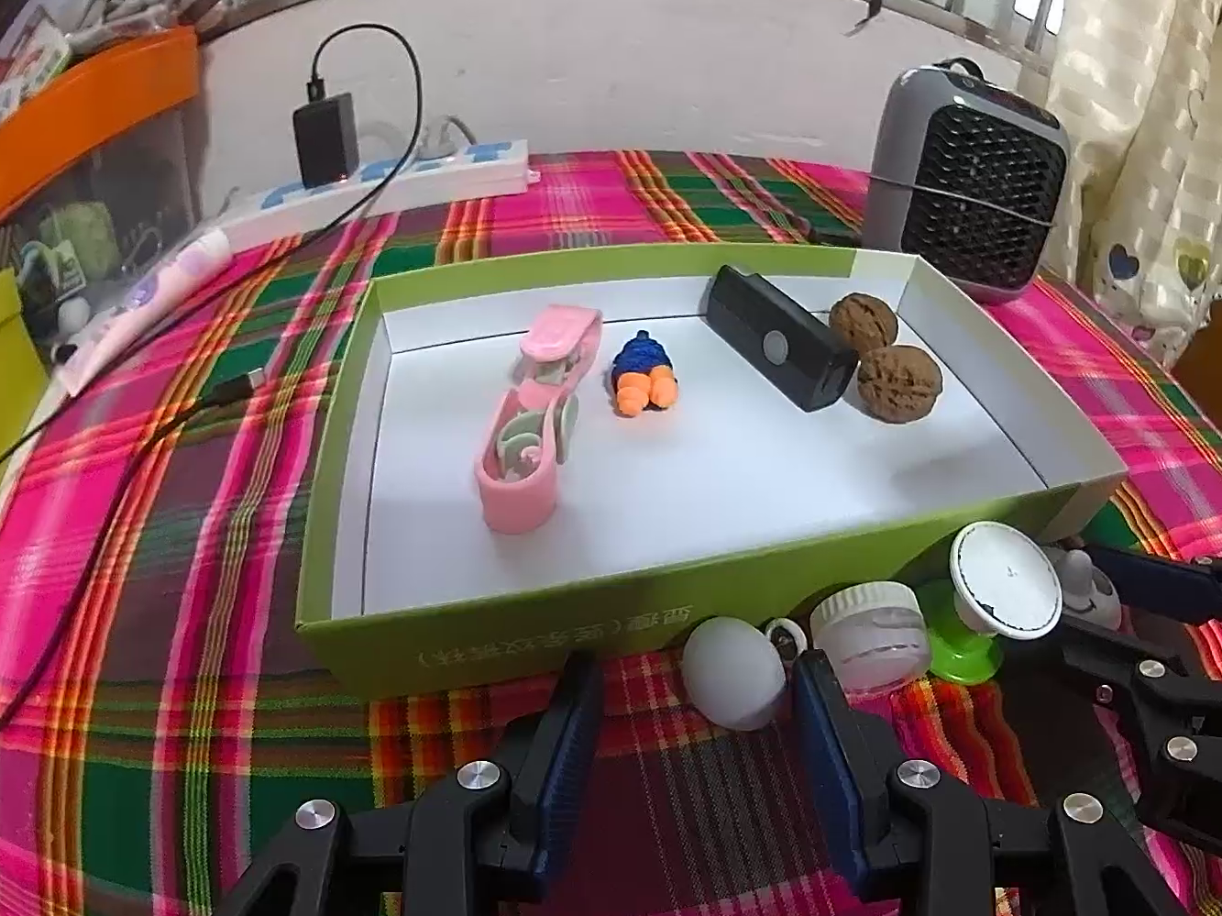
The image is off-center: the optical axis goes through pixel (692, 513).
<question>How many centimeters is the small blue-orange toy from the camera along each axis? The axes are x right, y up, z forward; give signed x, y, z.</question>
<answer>-1.7, 4.7, 17.9</answer>
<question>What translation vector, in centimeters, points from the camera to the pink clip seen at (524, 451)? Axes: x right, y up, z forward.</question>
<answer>-4.6, 1.9, 14.5</answer>
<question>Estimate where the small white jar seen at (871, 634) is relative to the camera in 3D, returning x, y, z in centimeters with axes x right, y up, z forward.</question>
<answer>3.8, -2.4, 11.7</answer>
